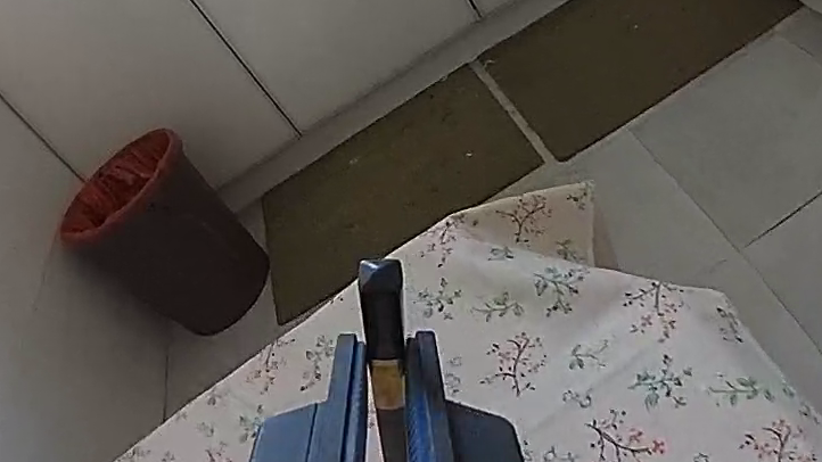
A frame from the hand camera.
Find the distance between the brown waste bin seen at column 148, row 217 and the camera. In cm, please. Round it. 104cm.
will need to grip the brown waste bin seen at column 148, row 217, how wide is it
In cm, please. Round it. 22cm.
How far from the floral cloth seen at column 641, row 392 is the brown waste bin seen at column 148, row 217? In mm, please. 812mm.
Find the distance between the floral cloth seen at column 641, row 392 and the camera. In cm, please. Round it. 44cm.
